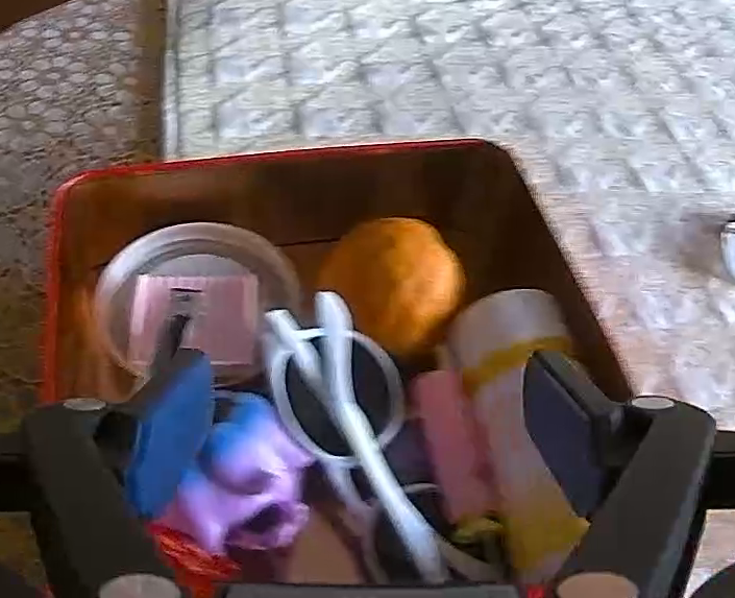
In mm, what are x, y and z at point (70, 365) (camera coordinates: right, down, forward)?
(-107, 27, 269)

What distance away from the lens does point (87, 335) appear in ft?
0.970

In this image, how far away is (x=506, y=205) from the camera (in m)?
0.318

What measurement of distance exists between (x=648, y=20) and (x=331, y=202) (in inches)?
13.34

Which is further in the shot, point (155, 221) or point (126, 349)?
point (155, 221)

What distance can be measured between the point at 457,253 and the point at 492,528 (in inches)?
5.70

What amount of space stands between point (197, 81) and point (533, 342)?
0.257 metres

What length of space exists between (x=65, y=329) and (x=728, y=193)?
0.348 m

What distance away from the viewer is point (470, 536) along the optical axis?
0.242 meters

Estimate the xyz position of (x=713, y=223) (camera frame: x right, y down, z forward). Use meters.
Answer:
(0.186, -0.036, 0.390)

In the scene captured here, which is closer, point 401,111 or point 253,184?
point 253,184

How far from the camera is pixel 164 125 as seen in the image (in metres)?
0.397

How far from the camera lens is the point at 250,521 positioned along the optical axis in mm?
225

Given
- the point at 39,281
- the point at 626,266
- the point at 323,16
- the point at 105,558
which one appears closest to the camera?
the point at 105,558

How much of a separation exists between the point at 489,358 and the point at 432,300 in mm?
29

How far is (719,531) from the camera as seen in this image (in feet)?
0.904

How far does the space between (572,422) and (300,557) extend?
145 millimetres

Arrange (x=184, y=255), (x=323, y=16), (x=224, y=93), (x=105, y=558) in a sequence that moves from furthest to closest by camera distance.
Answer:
(x=323, y=16) > (x=224, y=93) > (x=184, y=255) > (x=105, y=558)

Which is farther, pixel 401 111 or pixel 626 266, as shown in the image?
pixel 401 111

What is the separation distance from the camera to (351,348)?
0.882 feet

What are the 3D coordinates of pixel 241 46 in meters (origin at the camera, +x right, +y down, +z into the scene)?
(-0.075, -0.147, 0.440)

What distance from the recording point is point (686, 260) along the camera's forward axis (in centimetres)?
37.0

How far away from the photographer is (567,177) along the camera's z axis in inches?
15.79
